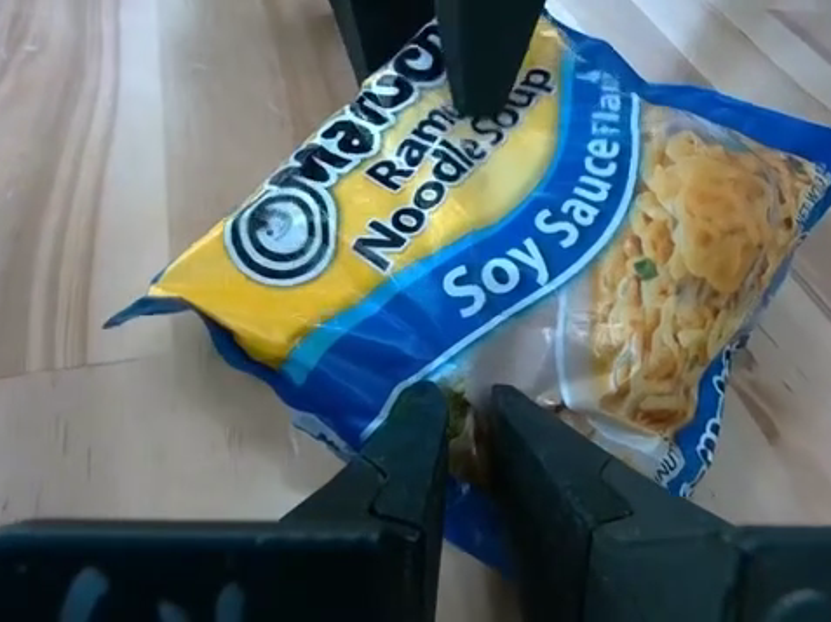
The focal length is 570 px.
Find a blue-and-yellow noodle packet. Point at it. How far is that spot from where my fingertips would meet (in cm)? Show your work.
Where the fingertips would meet: pixel (474, 412), depth ≈ 11.0 cm
Blue-and-yellow noodle packet: pixel (540, 248), depth ≈ 10.7 cm
Ahead = object depth − fingertip depth = 10.7 − 11.0 = -0.3 cm
Right of the fingertips ≈ 1.2 cm
Down from the fingertips ≈ -3.1 cm
Straight-line distance = √(ahead² + right² + down²) = √((-0.3)² + 1.2² + (-3.1)²) = 3.3 cm
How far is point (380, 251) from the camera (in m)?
0.11
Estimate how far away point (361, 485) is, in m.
0.07
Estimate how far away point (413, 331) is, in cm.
10.2
